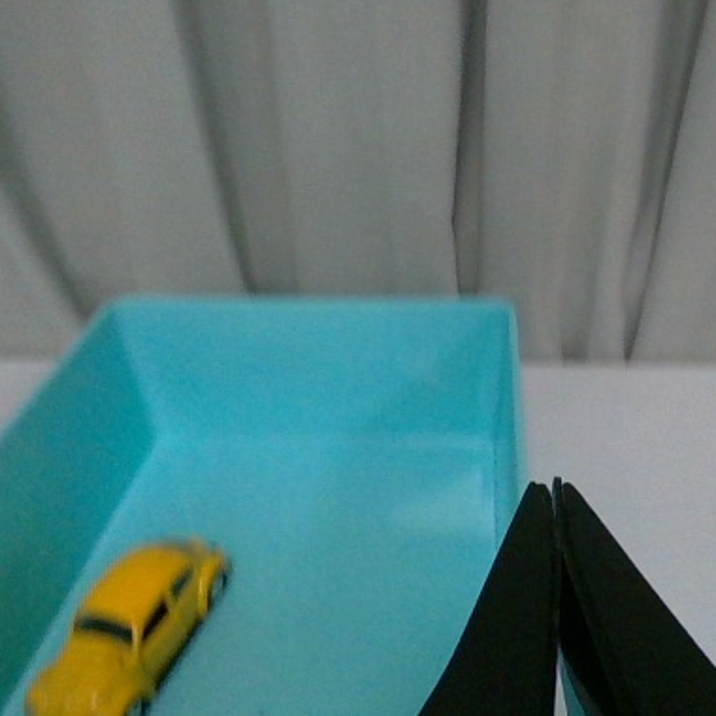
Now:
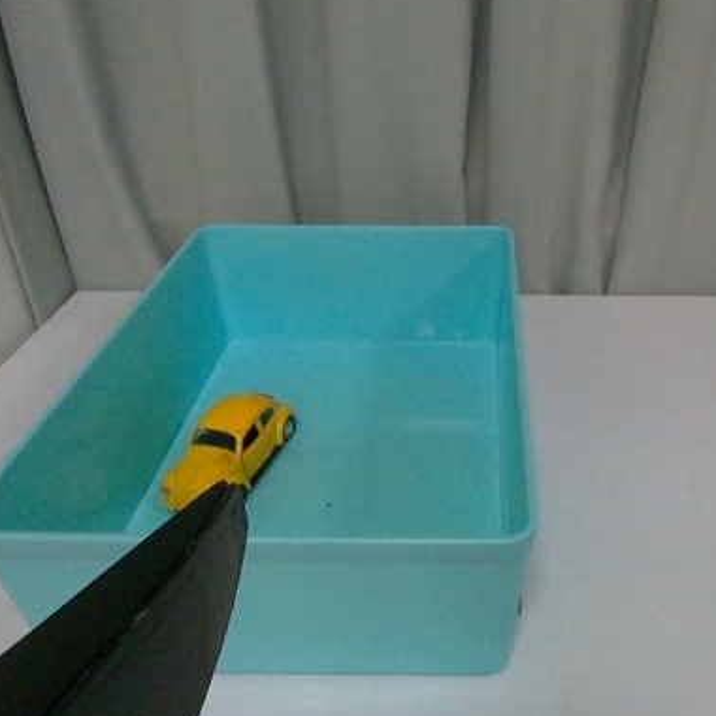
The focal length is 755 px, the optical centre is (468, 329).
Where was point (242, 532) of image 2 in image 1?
on the gripper
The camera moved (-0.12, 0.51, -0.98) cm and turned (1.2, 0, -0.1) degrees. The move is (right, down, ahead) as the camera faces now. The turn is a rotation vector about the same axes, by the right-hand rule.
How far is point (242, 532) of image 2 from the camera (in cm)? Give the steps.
Same point in image 1: it moves with the camera, so can't triangulate
Depth ~ 10.2 cm
